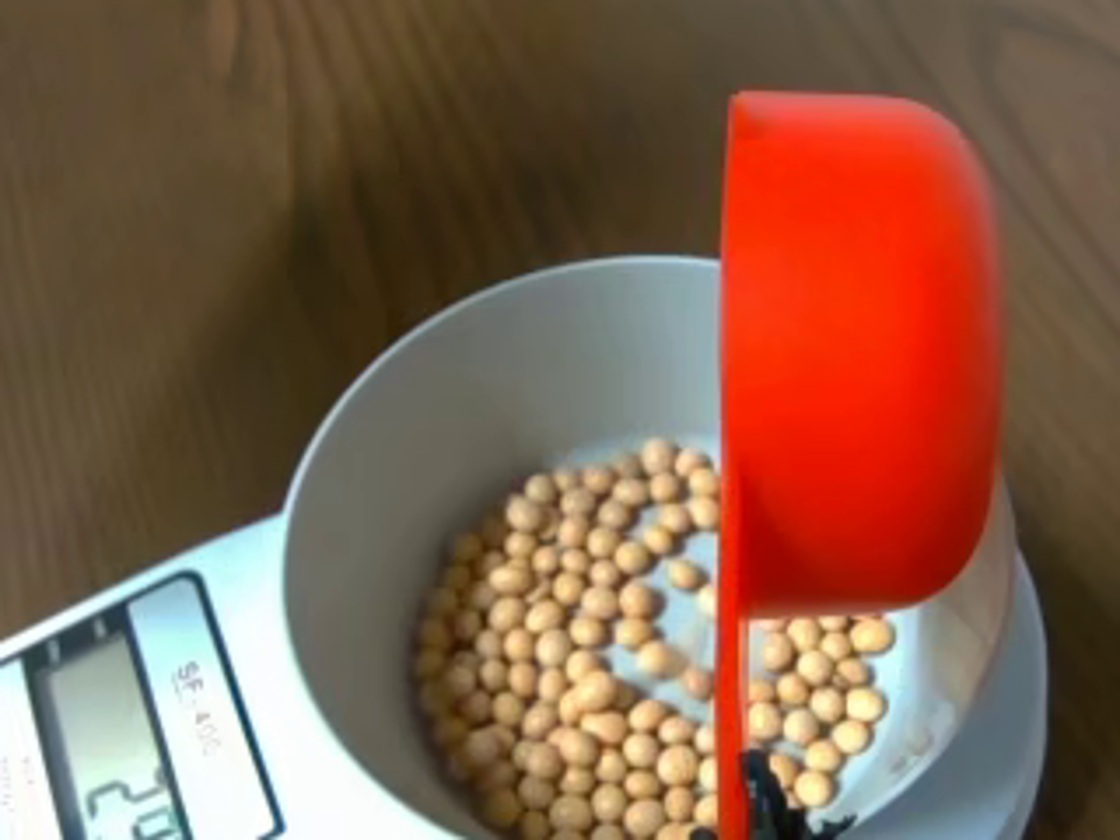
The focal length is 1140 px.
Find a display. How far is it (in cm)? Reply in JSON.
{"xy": [117, 775], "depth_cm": 22.9}
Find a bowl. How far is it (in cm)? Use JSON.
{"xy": [561, 369], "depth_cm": 22.5}
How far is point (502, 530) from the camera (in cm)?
22.6
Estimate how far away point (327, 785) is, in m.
0.224
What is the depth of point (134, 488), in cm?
28.8
